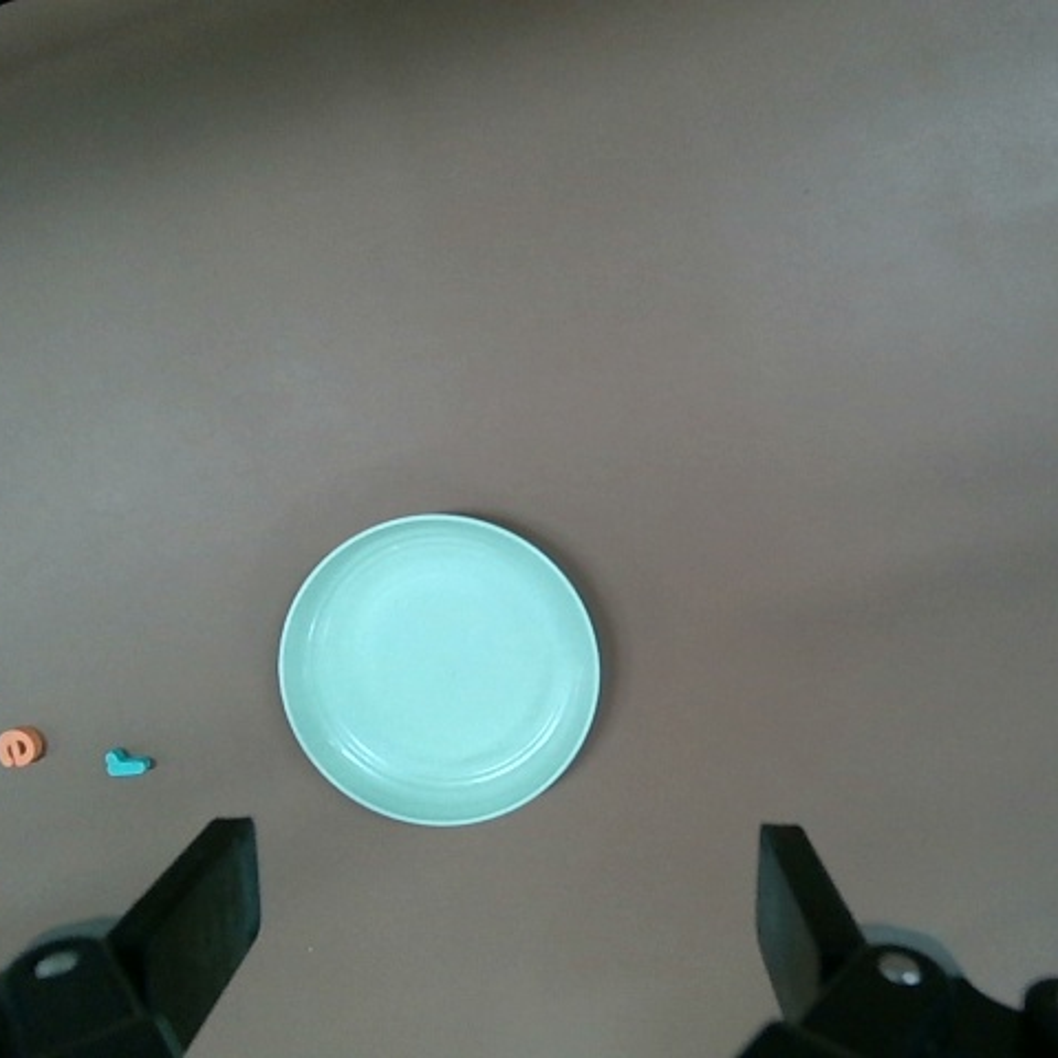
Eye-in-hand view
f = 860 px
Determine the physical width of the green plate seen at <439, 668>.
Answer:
7.9 inches.
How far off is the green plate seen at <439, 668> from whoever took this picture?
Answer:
21.6 inches.
